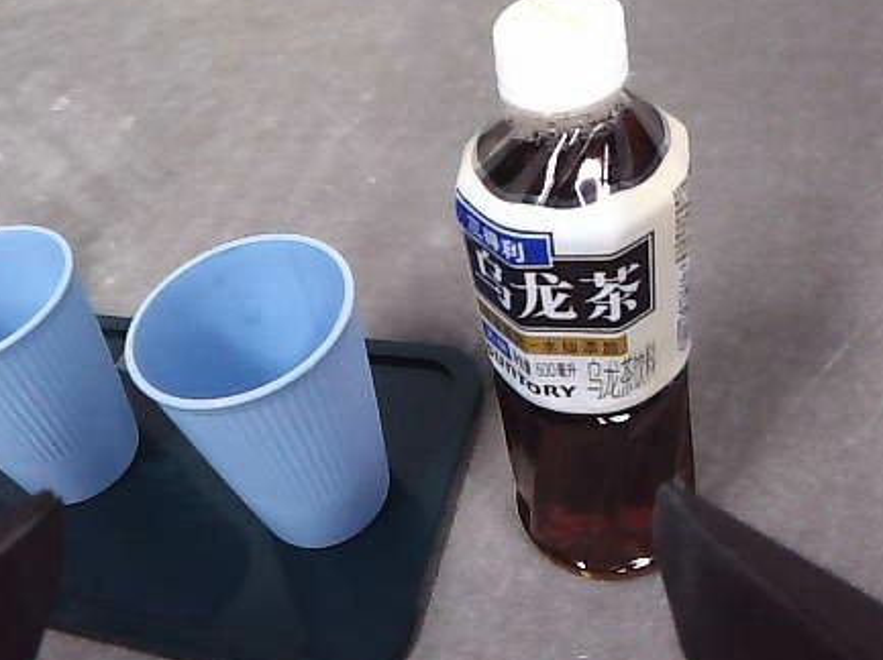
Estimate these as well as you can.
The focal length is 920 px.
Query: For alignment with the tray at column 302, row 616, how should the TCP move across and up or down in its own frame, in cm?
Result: left by 2.2cm, down by 16.5cm
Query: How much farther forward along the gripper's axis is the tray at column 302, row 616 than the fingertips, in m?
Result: 0.175m
